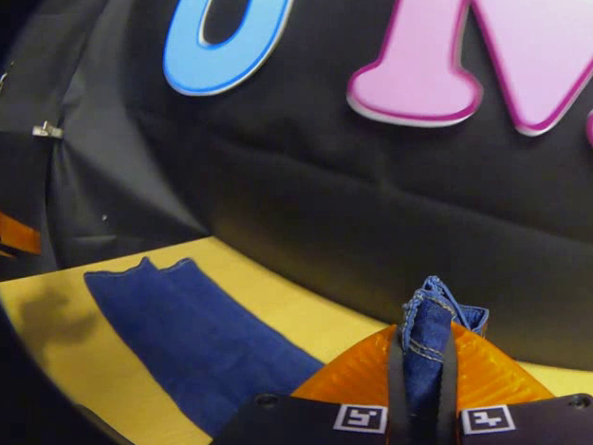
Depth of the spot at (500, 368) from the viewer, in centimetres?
7.2 centimeters
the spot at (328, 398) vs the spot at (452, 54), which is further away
the spot at (452, 54)
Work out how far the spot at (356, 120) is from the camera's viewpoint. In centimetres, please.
29.1 centimeters
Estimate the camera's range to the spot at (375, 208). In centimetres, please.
33.5 centimeters
